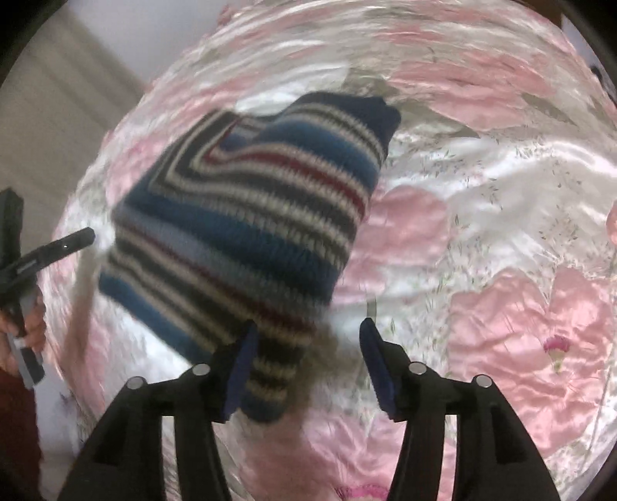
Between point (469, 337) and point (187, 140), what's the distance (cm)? Best guess: 33.7 centimeters.
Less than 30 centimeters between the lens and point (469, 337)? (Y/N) Y
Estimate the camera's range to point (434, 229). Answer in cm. Looks like 19.1 centimeters.
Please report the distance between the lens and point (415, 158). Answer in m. About 0.217 meters.
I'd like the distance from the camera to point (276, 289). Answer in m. It's about 0.144 meters away.
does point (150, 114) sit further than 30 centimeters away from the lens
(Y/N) Y
